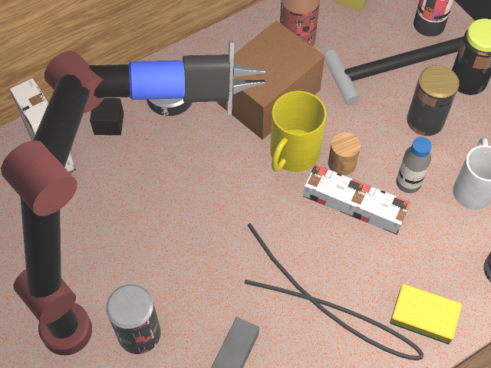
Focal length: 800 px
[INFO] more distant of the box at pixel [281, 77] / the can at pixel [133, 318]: the box
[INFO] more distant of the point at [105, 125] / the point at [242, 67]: the point at [105, 125]
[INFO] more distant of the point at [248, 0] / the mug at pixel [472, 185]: the point at [248, 0]
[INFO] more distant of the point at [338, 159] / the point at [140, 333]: the point at [338, 159]
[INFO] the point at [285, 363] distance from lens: 1.20 metres
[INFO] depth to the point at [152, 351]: 1.21 metres
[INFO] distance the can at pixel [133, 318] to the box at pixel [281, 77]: 0.48 metres
